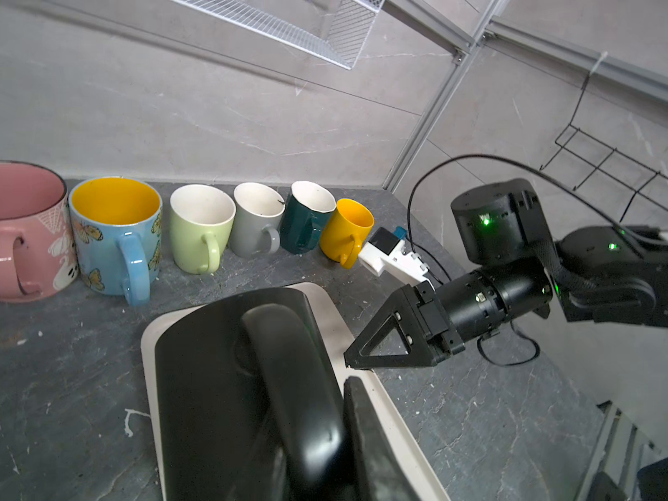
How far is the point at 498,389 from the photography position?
1.700 feet

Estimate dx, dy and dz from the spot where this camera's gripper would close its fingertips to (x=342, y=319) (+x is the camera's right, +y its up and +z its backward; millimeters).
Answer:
(19, -60, -382)

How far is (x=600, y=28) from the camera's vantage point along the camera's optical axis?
22.50 inches

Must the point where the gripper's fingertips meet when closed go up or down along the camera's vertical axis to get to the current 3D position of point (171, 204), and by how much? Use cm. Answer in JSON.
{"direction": "up", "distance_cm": 10.2}

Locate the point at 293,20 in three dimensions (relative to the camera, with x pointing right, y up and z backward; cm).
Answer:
(-7.4, 38.8, -48.4)

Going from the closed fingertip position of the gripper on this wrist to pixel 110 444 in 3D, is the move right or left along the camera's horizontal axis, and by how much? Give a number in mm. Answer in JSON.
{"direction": "left", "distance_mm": 201}

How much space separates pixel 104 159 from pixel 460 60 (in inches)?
34.04

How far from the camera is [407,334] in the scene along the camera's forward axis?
0.259 meters

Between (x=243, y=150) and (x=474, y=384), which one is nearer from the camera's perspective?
(x=474, y=384)

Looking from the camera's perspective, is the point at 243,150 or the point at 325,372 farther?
the point at 243,150

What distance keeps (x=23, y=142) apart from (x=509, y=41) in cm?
99.3

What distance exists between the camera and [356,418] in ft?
0.230

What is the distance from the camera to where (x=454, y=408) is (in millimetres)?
450

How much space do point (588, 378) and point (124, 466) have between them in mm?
856

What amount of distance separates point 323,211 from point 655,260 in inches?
15.37

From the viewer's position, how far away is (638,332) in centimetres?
58.8

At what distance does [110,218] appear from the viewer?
333mm

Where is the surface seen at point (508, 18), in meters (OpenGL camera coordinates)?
(0.431, 0.538, -0.686)

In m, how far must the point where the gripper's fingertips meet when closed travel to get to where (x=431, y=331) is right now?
0.180

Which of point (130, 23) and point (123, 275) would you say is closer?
point (123, 275)

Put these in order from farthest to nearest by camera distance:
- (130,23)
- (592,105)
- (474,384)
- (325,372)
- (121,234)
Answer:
(592,105) → (474,384) → (130,23) → (121,234) → (325,372)

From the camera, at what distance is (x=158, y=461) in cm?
26.0

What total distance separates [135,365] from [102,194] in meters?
0.188

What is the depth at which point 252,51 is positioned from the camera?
1.587 feet

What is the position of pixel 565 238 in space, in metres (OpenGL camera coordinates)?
(0.227, 0.012, -0.284)

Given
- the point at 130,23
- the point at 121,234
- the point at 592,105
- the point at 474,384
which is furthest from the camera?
the point at 592,105

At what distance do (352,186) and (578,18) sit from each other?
23.96 inches
